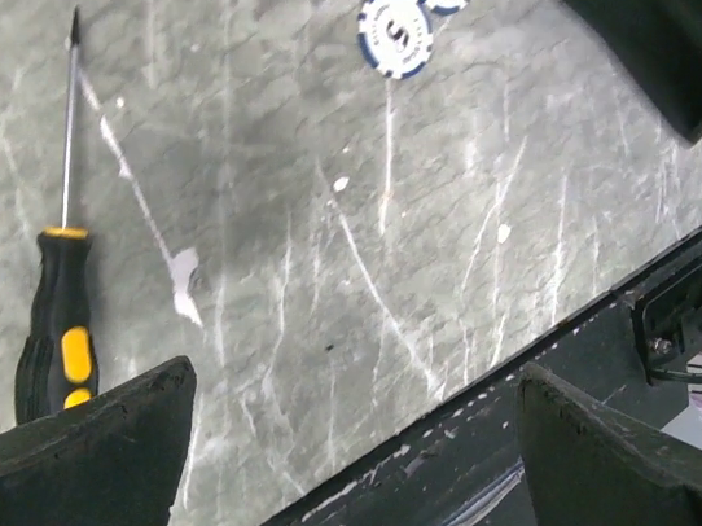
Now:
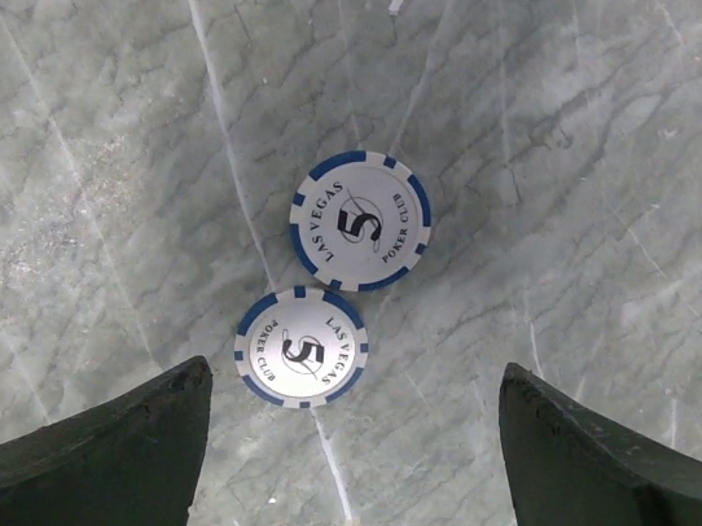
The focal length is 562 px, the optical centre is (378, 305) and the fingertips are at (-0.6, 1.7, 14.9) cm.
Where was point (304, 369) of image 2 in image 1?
[394, 47]
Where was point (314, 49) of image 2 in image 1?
out of view
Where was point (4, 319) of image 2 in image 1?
out of view
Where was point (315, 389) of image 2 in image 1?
[396, 65]
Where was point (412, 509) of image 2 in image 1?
[425, 199]
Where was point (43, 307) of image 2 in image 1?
out of view
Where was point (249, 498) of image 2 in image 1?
[332, 140]
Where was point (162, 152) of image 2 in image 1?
out of view
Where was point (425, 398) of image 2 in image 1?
[448, 108]
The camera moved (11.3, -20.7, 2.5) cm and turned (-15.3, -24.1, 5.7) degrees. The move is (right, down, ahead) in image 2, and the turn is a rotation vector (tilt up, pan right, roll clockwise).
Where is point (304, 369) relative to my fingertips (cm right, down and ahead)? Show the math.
In image 1: (394, 47)
Lens distortion: small
Corrected for the turn = (394, 47) rotated by (15.3, 24.1, -5.7) degrees = (635, -227)
Parallax in y = -227 - 369 = -596 px
Pixels from centre = -227 - 305 = -532 px
Depth = (focal length * move down - pixels from centre * move ahead) / parallax = (562 * (-20.7) - (-532) * 2.5) / (-596) = (-11633.4 - (-1330)) / (-596) = -10303.4 / (-596) = 17.3 cm
Right of the camera = (x - centre x) * depth / focal length = (304 - 378) * 17.3 / 562 = -2.3 cm
Down from the camera = (y - centre y) * depth / focal length = (369 - 305) * 17.3 / 562 = 2.0 cm
From the fingertips = (right, down, depth) - fingertips = (-2.3, 2.0, 17.3) - (-0.6, 1.7, 14.9) = (-1.7, 0.3, 2.4) cm
Between the fingers? no
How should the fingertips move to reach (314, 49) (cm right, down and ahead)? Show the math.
In image 1: out of view, so can't triangulate
Depth ≈ 14.0 cm
Right of the camera = (x - centre x) * depth / focal length = (314 - 378) * 14.0 / 562 = -1.6 cm
Down from the camera = (y - centre y) * depth / focal length = (49 - 305) * 14.0 / 562 = -6.4 cm
From the fingertips = (right, down, depth) - fingertips = (-1.6, -6.4, 14.0) - (-0.6, 1.7, 14.9) = (-1.0, -8.1, -0.9) cm
Between the fingers? no
